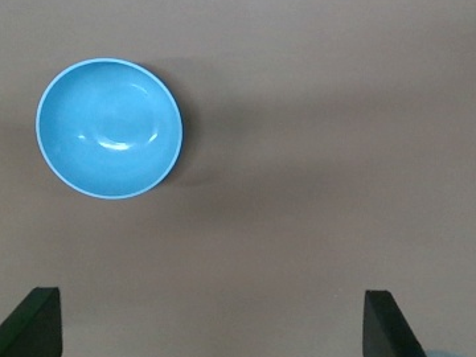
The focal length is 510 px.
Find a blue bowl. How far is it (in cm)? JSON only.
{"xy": [109, 118], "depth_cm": 50.5}
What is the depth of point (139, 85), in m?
0.49
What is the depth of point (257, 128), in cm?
52.6
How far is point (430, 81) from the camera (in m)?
0.52
